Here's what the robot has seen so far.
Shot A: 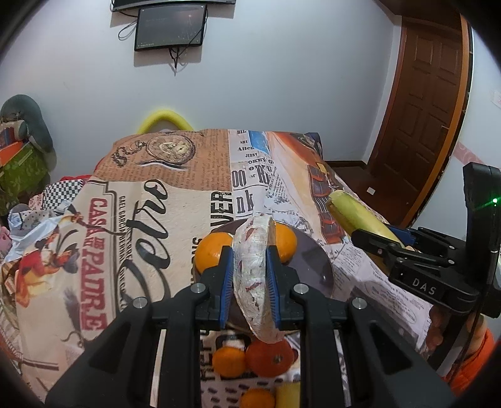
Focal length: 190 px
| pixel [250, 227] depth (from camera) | 125 millimetres |
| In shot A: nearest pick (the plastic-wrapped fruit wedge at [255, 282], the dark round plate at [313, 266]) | the plastic-wrapped fruit wedge |
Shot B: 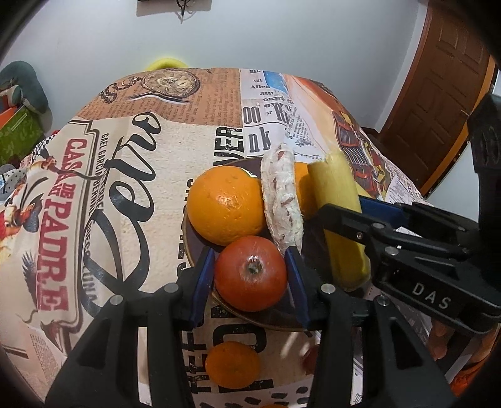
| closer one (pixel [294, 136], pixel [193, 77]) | pixel [294, 136] |
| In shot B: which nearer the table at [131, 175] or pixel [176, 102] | the table at [131, 175] |
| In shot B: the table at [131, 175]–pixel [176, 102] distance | 185 millimetres |
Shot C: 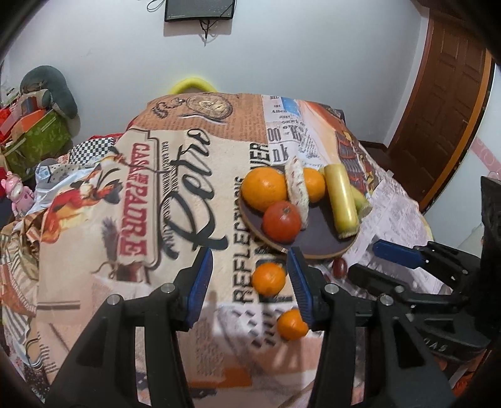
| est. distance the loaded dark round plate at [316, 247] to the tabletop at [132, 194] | 273 millimetres |
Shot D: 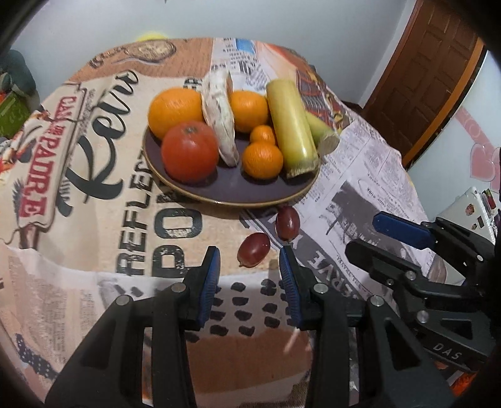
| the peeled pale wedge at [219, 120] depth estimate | 148 millimetres |
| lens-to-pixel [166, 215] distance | 150 millimetres |
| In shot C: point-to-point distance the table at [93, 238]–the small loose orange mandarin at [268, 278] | 230 millimetres |
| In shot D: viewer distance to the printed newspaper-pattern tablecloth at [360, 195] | 214 millimetres |
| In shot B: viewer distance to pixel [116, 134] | 223 millimetres |
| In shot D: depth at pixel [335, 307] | 63 millimetres |
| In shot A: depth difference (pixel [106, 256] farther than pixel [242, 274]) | 107 millimetres |
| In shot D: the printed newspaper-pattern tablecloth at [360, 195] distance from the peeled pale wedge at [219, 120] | 186 millimetres |
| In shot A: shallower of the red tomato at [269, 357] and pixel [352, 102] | the red tomato at [269, 357] |
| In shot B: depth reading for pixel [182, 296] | 72 millimetres |
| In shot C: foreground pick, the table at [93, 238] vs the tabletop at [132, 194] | the table |
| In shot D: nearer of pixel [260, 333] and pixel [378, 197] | pixel [260, 333] |
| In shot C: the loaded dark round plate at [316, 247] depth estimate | 240 millimetres |
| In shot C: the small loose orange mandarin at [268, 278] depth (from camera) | 191 millimetres |
